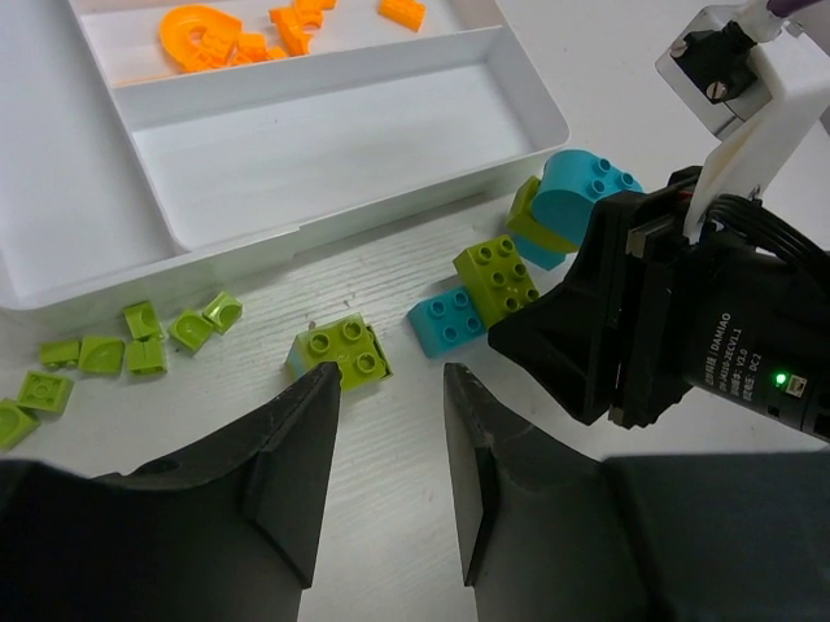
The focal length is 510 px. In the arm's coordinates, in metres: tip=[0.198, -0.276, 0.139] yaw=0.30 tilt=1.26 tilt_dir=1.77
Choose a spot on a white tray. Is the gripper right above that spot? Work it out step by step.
White tray: pixel (174, 191)
Going straight down, the gripper lands at: (328, 433)
Offset right in the image ~ -0.095 m
Offset up in the image ~ 0.126 m
Image right, in the arm's axes = (cos(yaw), sin(yaw)) = (cos(0.30), sin(0.30)) = (0.955, 0.296)
Image up, in the arm's axes = (-sin(yaw), cos(yaw)) = (-0.296, 0.955)
Move = offset right * image right + offset up * image up = -0.095 * (0.955, 0.296) + 0.126 * (-0.296, 0.955) = (-0.128, 0.092) m
New position = tip + move = (0.198, -0.276) + (-0.128, 0.092) = (0.070, -0.184) m
Distance to move = sqrt((-0.128)**2 + 0.092**2) = 0.158 m
Lined up (within 0.02 m)? 0.158 >= 0.02, so no
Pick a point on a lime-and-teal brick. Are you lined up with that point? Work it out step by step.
Lime-and-teal brick: pixel (445, 320)
Going straight down, the gripper lands at: (328, 433)
Offset right in the image ~ 0.060 m
Offset up in the image ~ 0.063 m
Image right, in the arm's axes = (cos(yaw), sin(yaw)) = (cos(0.30), sin(0.30)) = (0.955, 0.296)
Image up, in the arm's axes = (-sin(yaw), cos(yaw)) = (-0.296, 0.955)
Move = offset right * image right + offset up * image up = 0.060 * (0.955, 0.296) + 0.063 * (-0.296, 0.955) = (0.039, 0.078) m
New position = tip + move = (0.198, -0.276) + (0.039, 0.078) = (0.237, -0.198) m
Distance to move = sqrt(0.039**2 + 0.078**2) = 0.087 m
Lined up (within 0.02 m)? 0.087 >= 0.02, so no
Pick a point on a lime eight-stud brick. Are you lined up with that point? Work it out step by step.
Lime eight-stud brick: pixel (494, 275)
Going straight down, the gripper lands at: (328, 433)
Offset right in the image ~ 0.082 m
Offset up in the image ~ 0.086 m
Image right, in the arm's axes = (cos(yaw), sin(yaw)) = (cos(0.30), sin(0.30)) = (0.955, 0.296)
Image up, in the arm's axes = (-sin(yaw), cos(yaw)) = (-0.296, 0.955)
Move = offset right * image right + offset up * image up = 0.082 * (0.955, 0.296) + 0.086 * (-0.296, 0.955) = (0.053, 0.106) m
New position = tip + move = (0.198, -0.276) + (0.053, 0.106) = (0.251, -0.170) m
Distance to move = sqrt(0.053**2 + 0.106**2) = 0.119 m
Lined up (within 0.02 m)? 0.119 >= 0.02, so no
